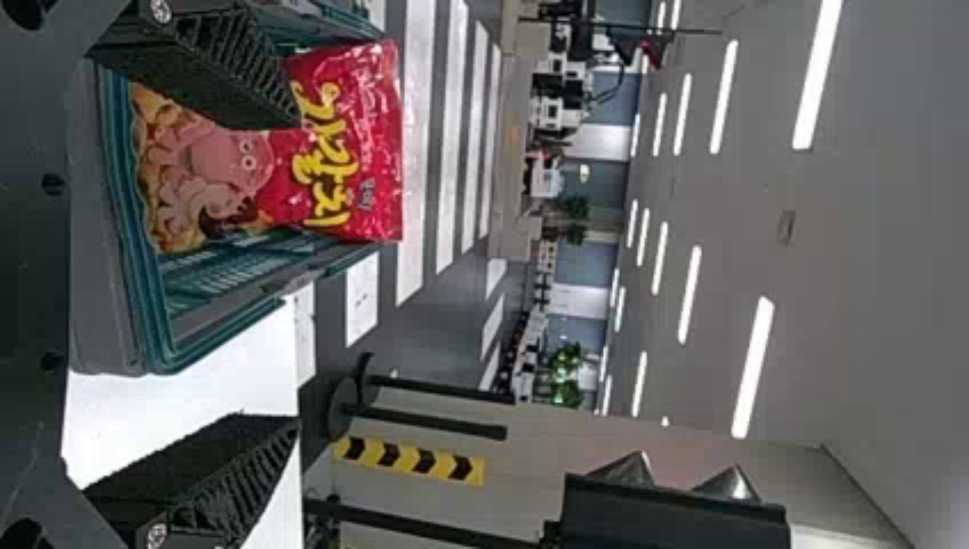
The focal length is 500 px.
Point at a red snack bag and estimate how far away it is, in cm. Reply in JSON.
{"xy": [334, 195], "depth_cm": 41.9}
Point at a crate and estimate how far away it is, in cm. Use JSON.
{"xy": [158, 305], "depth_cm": 22.3}
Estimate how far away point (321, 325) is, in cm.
230.4
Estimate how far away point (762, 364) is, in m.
3.860
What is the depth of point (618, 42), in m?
5.872
